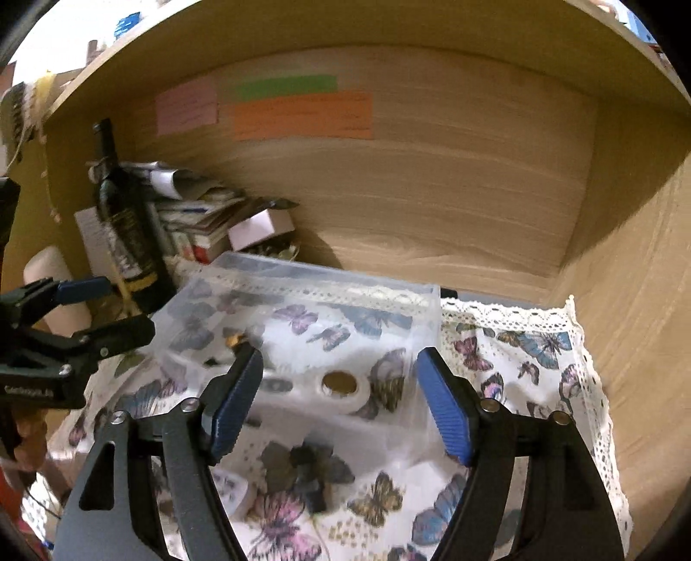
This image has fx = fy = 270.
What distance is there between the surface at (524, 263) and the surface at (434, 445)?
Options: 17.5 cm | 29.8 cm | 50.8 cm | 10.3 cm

29.8 cm

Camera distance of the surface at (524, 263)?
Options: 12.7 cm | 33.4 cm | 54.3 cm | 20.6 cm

33.4 cm

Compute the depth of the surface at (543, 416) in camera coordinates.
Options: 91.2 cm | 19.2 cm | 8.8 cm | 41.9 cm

19.2 cm

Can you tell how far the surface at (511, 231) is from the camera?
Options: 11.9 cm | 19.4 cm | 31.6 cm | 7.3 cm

31.6 cm

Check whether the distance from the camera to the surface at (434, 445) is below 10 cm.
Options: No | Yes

No

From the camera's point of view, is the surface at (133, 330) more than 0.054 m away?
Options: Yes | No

Yes

